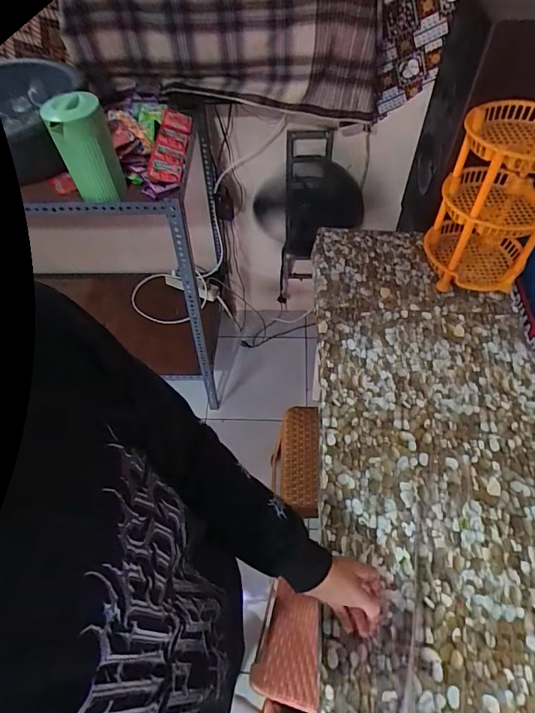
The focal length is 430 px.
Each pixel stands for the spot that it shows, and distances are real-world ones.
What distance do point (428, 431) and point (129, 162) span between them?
865 mm

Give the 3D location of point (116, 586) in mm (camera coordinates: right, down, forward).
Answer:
(-87, 132, 245)

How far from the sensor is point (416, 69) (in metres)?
1.18

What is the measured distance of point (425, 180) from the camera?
1191 millimetres

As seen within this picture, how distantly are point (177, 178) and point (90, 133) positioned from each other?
18.6cm

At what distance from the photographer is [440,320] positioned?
38.27 inches

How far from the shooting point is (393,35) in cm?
111.3

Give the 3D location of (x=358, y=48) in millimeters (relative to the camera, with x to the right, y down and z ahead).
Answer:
(216, -731, 1011)

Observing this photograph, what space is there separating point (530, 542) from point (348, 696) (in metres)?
0.38

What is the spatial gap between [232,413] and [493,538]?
114.4 cm

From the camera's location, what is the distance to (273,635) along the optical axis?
92.1 cm

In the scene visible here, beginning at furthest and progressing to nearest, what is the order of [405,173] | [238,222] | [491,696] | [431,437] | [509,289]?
[238,222]
[405,173]
[509,289]
[431,437]
[491,696]

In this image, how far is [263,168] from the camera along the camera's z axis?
4.635 feet

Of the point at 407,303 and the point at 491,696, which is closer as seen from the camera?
the point at 491,696

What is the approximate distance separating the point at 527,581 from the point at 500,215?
74.6cm

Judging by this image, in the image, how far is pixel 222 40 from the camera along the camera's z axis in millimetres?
1021

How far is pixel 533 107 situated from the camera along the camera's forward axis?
86.6 cm

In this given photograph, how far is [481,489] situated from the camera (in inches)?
29.85

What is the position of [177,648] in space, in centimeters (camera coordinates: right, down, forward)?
(-6.9, 22.4, 32.7)

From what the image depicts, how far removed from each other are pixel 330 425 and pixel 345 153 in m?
0.93

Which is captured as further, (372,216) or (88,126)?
(372,216)

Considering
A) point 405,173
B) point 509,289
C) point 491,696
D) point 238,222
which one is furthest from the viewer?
point 238,222

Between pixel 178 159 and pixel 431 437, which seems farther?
pixel 178 159
